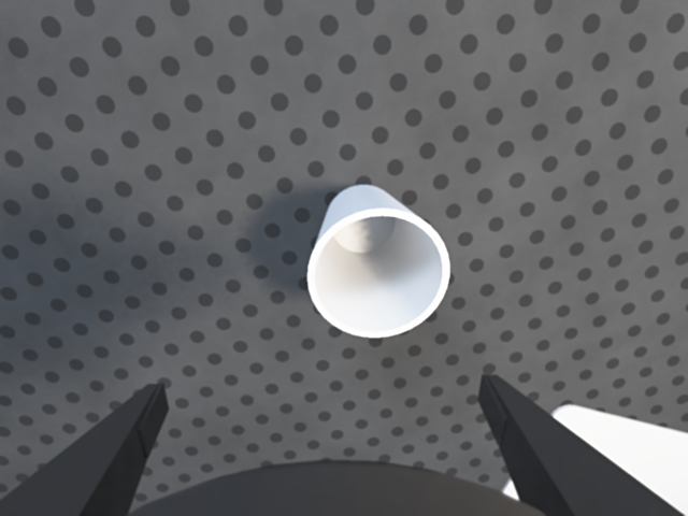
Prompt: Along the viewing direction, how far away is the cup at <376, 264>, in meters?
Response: roughly 0.278 meters

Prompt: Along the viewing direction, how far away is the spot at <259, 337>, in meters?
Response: roughly 0.320 meters

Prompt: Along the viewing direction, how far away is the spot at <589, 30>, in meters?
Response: roughly 0.252 meters

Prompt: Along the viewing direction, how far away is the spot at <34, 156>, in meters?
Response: roughly 0.262 meters

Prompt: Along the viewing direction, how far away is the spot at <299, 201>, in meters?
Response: roughly 0.282 meters

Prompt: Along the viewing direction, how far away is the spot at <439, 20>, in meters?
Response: roughly 0.245 meters

